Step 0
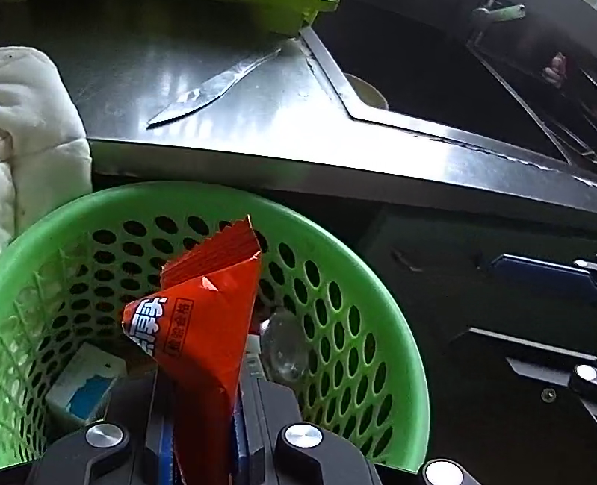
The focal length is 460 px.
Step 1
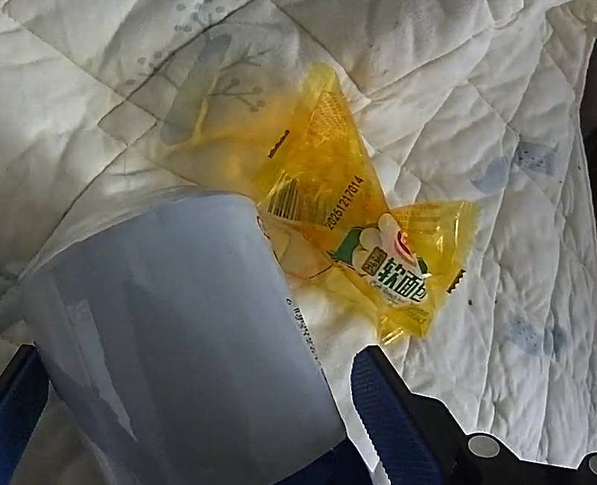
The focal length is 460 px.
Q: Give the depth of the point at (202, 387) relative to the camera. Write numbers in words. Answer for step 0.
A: Eighty-six millimetres.
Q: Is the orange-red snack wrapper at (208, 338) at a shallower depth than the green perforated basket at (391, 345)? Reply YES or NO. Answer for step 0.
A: YES.
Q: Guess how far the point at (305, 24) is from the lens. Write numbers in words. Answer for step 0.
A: Five hundred nineteen millimetres.
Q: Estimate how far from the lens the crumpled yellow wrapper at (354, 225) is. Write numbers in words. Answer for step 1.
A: One hundred fifty-three millimetres.
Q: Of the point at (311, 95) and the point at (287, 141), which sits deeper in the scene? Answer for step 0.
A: The point at (311, 95).
